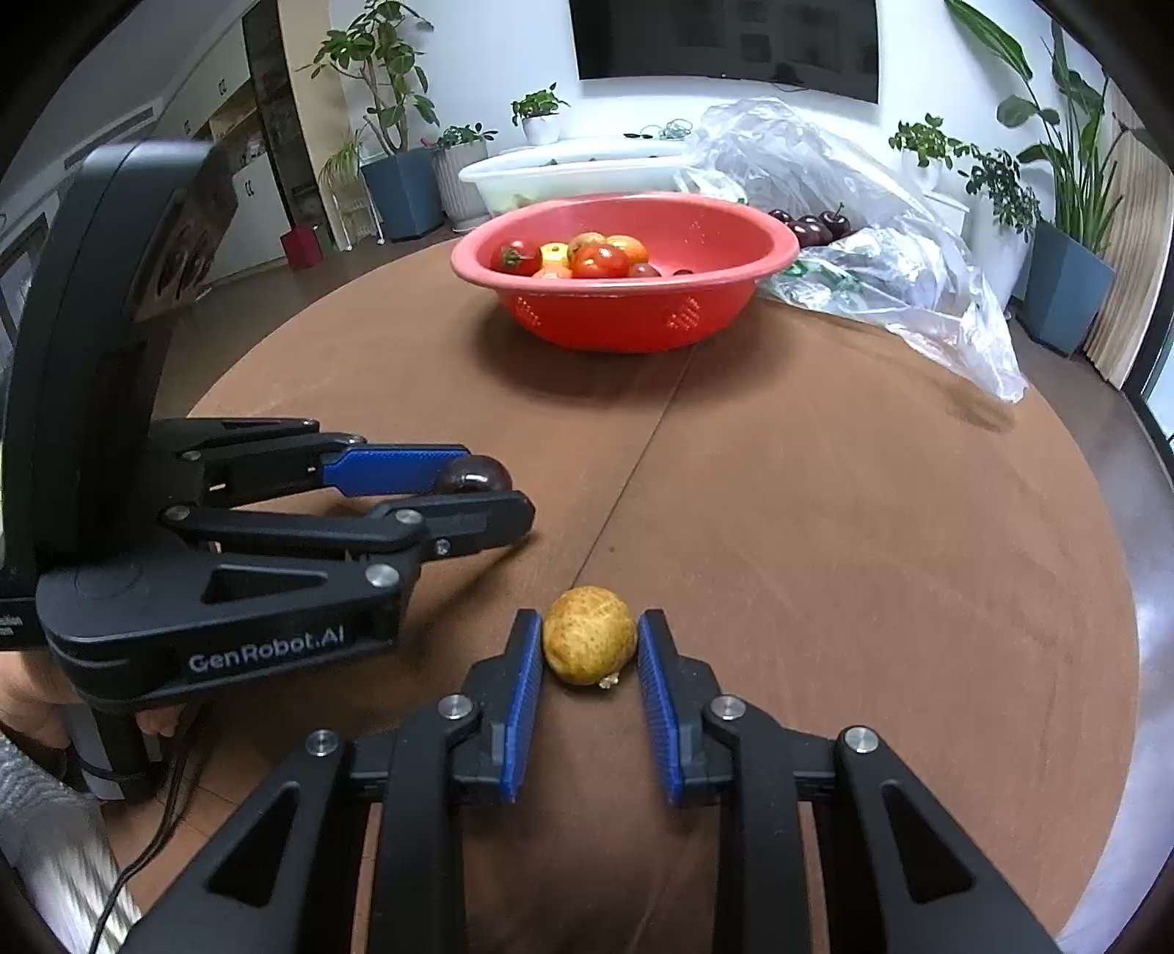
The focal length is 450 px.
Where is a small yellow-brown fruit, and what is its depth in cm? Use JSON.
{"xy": [588, 635], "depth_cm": 10.8}
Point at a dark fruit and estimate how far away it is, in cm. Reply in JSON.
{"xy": [473, 473], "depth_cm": 15.2}
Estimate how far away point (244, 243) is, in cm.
242.6
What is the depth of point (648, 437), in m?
0.187
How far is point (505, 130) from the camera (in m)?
1.608
